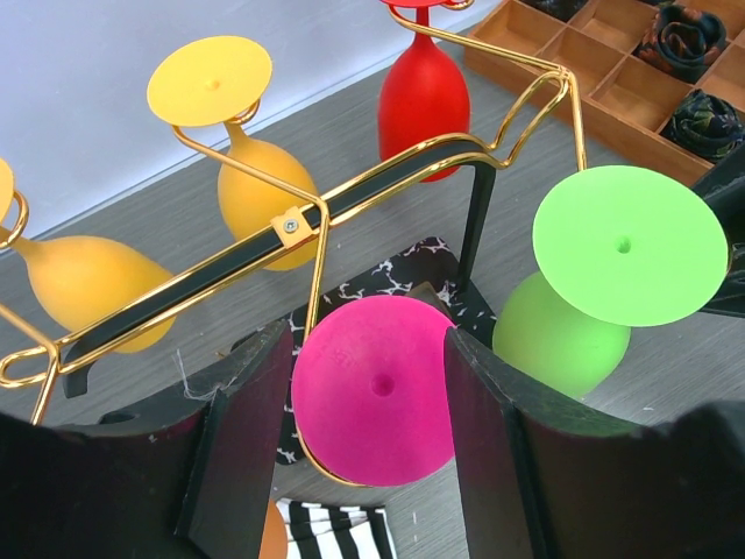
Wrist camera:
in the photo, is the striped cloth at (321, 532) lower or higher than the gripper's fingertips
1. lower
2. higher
1. lower
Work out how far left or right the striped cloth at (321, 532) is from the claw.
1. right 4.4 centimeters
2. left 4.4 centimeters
2. left 4.4 centimeters
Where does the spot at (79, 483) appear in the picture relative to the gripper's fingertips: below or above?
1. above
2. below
2. below
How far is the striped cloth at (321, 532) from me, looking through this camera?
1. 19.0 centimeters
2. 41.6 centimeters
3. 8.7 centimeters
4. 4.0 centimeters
2. 41.6 centimeters
